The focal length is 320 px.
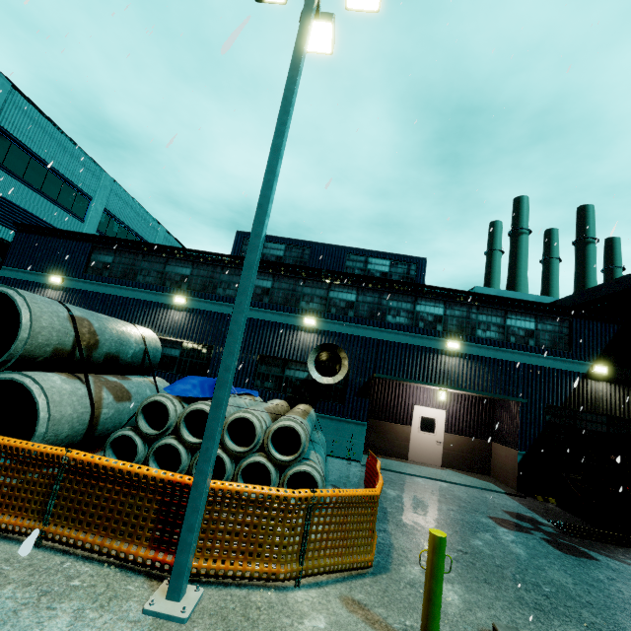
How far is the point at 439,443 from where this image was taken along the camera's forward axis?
47.7 feet

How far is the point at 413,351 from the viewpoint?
1346 centimetres

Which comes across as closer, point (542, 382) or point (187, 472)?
point (187, 472)

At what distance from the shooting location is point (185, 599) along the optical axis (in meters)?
3.78

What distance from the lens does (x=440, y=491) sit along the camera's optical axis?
1060cm

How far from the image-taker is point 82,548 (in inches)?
168

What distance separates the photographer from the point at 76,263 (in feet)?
49.0

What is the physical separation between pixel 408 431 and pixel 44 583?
1347 cm

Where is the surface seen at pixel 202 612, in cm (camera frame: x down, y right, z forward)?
(350, -133, 372)

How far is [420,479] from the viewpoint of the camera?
11.7 m

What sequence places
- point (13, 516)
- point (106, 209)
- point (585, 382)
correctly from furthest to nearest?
point (106, 209) → point (585, 382) → point (13, 516)

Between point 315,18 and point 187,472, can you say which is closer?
point 315,18

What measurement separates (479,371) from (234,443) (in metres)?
10.4

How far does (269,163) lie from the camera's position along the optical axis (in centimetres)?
489

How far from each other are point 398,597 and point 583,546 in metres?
6.64

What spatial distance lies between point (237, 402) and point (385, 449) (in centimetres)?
822

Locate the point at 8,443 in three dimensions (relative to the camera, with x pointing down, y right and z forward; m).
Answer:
(1.86, -4.48, 4.61)

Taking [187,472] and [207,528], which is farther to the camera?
[187,472]

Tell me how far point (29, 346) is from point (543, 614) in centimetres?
1070

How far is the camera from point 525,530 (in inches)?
328

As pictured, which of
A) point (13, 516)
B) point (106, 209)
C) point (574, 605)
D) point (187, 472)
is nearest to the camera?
point (13, 516)

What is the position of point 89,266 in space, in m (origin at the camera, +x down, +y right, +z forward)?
(-2.32, -10.77, 15.02)

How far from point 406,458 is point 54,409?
13.2 metres
